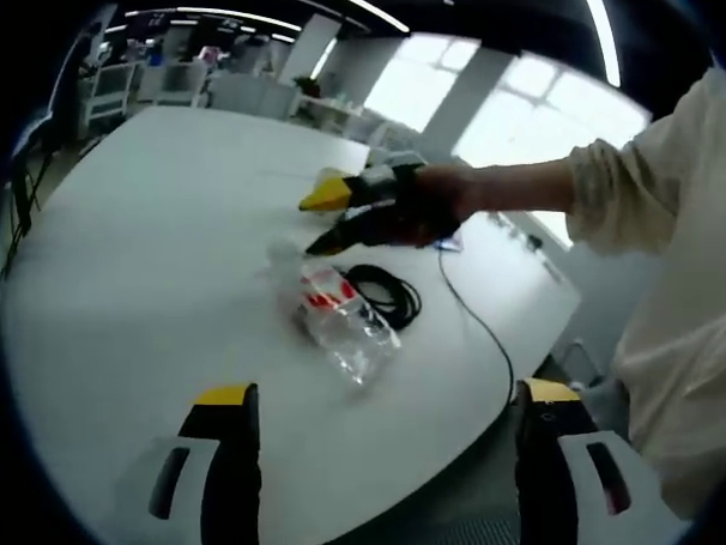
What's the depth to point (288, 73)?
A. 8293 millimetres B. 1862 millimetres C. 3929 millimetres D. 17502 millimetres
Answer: C
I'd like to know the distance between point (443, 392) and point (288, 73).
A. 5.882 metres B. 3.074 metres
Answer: A
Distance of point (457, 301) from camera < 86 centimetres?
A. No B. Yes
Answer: B
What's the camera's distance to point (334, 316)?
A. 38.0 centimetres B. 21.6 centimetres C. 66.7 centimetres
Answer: B
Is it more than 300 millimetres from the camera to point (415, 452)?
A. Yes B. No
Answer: B
